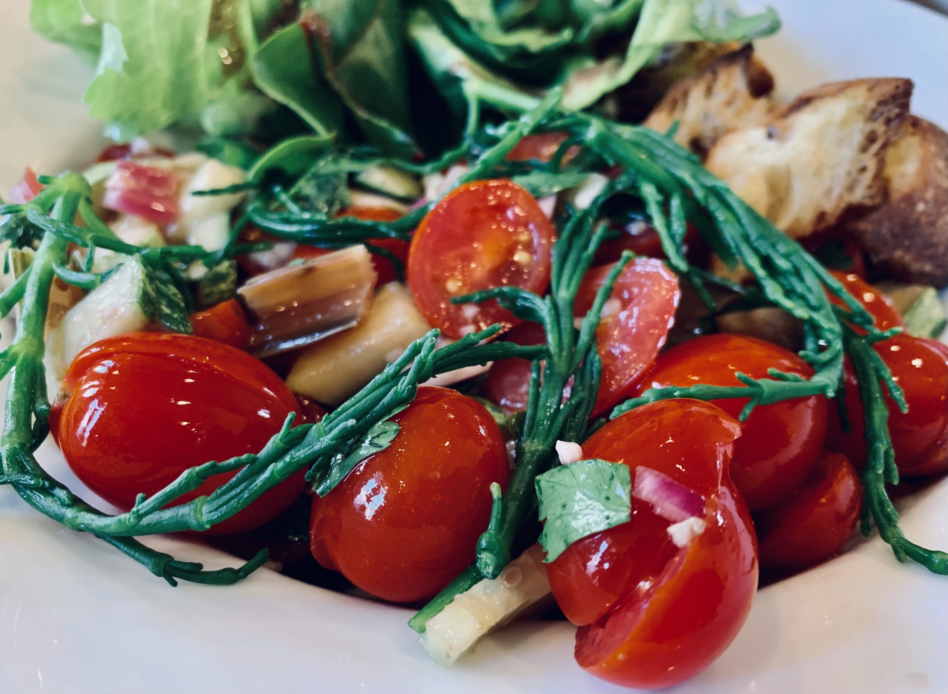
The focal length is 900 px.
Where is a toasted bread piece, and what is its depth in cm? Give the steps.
Position in the image: (816, 154)
Endpoints: (738, 195), (911, 93)
Span in the image = √((911 - 738)² + (195 - 93)²) = 201 px
Real span ≈ 3.3 cm
Distance from the camera = focal length · real span / span in the image = 900 · 3.3 / 201 = 14.8 cm
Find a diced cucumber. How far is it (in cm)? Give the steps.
Position in the image: (103, 315)
Endpoints: (46, 363), (148, 277)
Span in the image = √((148 - 46)² + (363 - 277)²) = 133 px
Real span ≈ 1.8 cm
Distance from the camera = focal length · real span / span in the image = 900 · 1.8 / 133 = 12.2 cm
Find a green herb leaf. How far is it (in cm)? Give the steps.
Position in the image: (581, 501)
Endpoints: (539, 536), (628, 468)
Span in the image = √((628 - 539)² + (536 - 468)²) = 112 px
Real span ≈ 1.2 cm
Distance from the camera = focal length · real span / span in the image = 900 · 1.2 / 112 = 9.6 cm
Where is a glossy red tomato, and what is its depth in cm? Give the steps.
Position in the image: (170, 418)
Endpoints: (56, 403), (278, 430)
Span in the image = √((278 - 56)² + (430 - 403)²) = 224 px
Real span ≈ 2.7 cm
Distance from the camera = focal length · real span / span in the image = 900 · 2.7 / 224 = 10.8 cm
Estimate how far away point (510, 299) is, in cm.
12.9
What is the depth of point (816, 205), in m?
0.15
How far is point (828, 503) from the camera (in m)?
0.12
